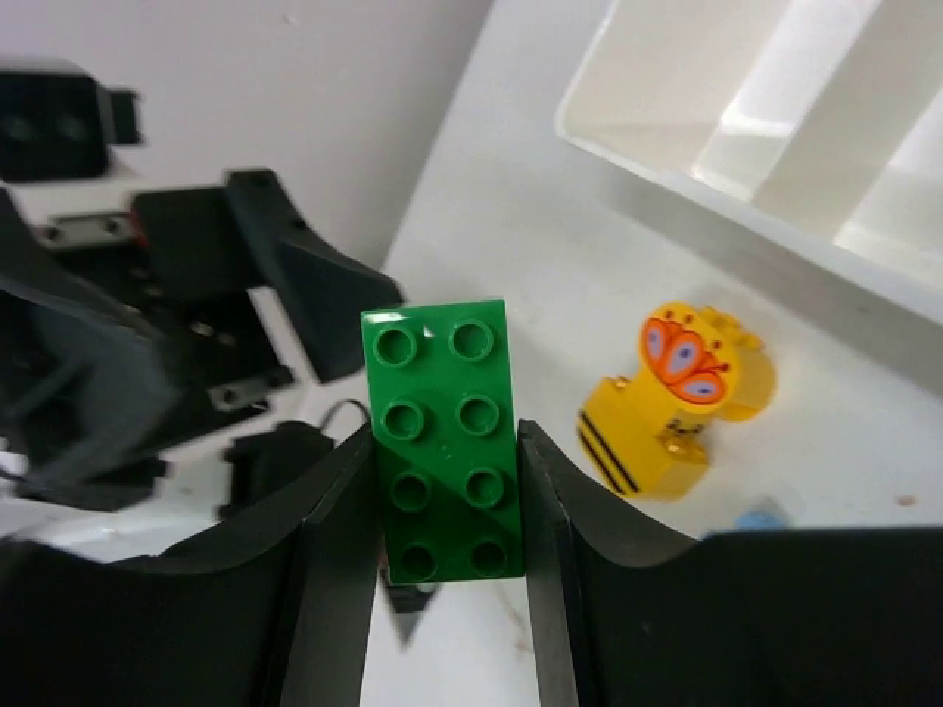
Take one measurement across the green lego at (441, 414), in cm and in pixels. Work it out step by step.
True size ≈ 6.1 cm
Endpoints: (432, 307), (457, 580)
Size in the image = √((457 - 432)² + (580 - 307)²) = 274 px
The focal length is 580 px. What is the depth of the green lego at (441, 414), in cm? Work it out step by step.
Distance = focal length × true size / size in the image = 580 × 6.1 / 274 = 12.9 cm
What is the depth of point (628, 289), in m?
0.350
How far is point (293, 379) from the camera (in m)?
0.249
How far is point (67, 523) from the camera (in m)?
0.431
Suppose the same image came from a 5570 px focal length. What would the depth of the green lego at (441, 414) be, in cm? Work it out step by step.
Distance = focal length × true size / size in the image = 5570 × 6.1 / 274 = 124.0 cm
